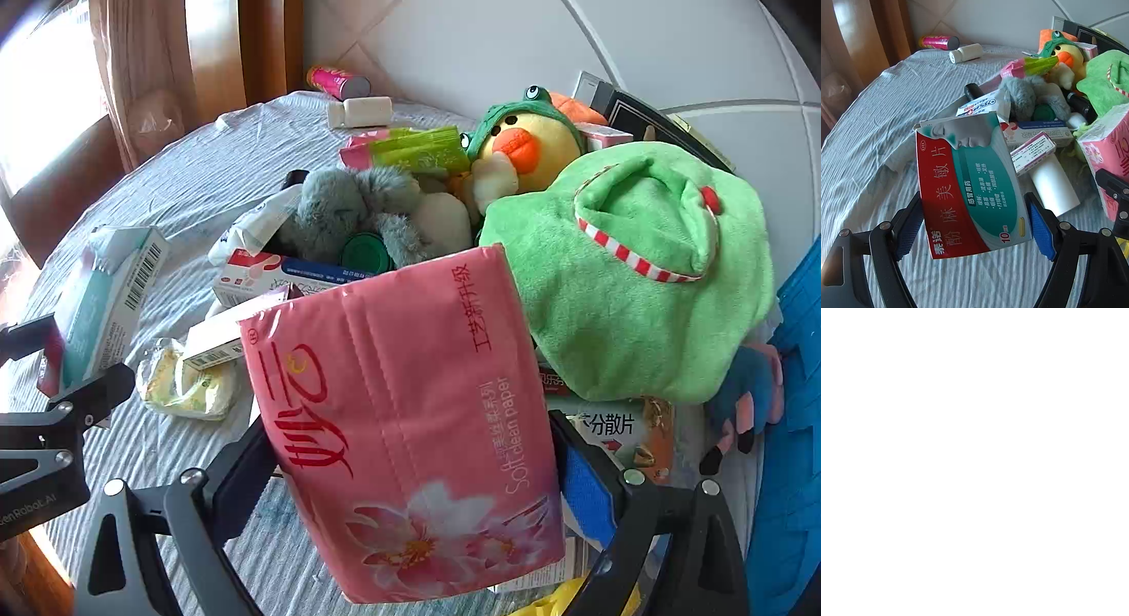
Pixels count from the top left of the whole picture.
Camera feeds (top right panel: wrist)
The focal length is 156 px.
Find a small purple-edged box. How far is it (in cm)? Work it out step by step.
Location: (1034, 154)
Endpoints: (1024, 142), (1039, 163)
Apparent size = √((1039 - 1024)² + (163 - 142)²) = 26 px
Real size ≈ 3.3 cm
Distance = focal length × real size / apparent size = 156 × 3.3 / 26 = 19.8 cm
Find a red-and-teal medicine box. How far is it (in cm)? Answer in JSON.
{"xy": [971, 182], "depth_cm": 11.0}
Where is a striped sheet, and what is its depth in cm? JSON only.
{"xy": [877, 156], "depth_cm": 27.2}
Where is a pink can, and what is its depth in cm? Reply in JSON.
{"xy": [938, 42], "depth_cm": 53.2}
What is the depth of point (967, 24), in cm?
54.0
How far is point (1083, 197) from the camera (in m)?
0.203
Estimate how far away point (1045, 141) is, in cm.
18.8
